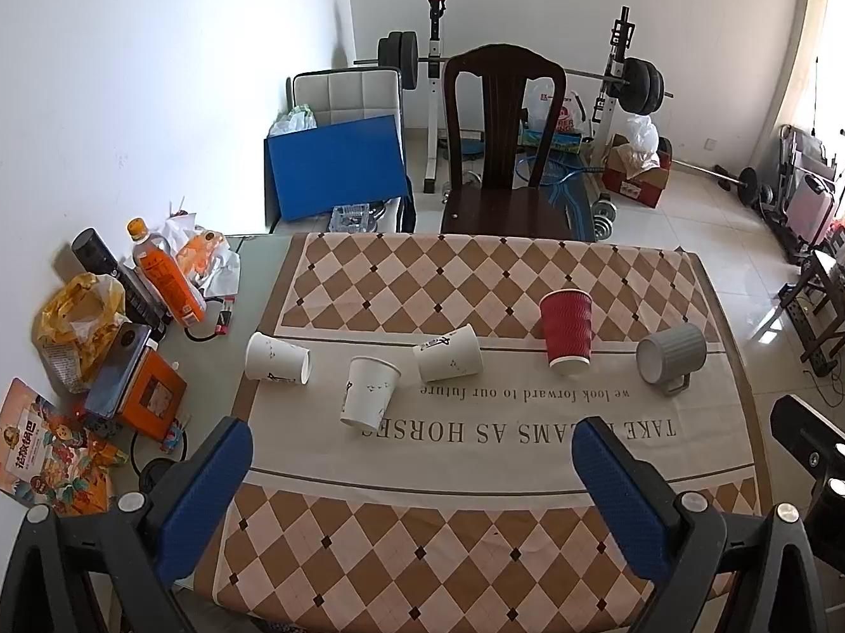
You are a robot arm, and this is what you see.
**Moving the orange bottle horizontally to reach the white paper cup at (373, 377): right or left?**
right

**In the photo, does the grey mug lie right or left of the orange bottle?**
right

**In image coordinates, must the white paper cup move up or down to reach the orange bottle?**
up

